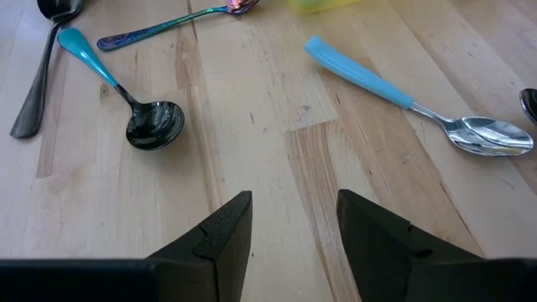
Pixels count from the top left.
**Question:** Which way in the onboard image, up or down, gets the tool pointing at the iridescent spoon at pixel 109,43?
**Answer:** Up.

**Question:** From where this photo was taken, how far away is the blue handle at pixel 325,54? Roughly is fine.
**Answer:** 0.20 meters.

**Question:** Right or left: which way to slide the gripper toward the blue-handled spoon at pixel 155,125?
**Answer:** Left.

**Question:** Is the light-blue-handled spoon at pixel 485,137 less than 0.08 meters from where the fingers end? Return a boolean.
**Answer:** False

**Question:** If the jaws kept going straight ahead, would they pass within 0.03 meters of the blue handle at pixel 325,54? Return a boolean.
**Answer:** False

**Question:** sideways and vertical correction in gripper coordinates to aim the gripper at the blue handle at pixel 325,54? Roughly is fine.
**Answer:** 0.03 meters to the right, 0.06 meters up.

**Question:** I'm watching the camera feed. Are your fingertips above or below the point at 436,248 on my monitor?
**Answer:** Above.

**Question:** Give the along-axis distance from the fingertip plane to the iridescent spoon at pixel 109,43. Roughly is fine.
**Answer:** 0.17 meters.

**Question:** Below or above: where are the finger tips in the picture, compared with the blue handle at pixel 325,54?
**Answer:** Below.

